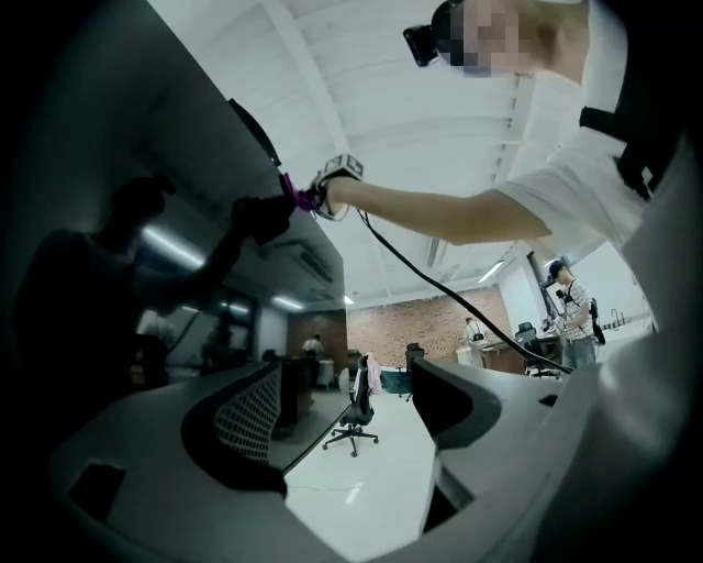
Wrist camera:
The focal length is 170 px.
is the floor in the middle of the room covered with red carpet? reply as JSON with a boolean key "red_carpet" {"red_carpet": false}
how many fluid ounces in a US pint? 16 fl oz
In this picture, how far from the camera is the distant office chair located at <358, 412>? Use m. 1.7 meters
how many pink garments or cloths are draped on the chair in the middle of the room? Just one
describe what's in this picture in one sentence A fisheye view of a bright office where a person in a white shirt reaches out to a large, glossy dark panel with something purple in hand, with office chairs, a brick wall and other people in the background.
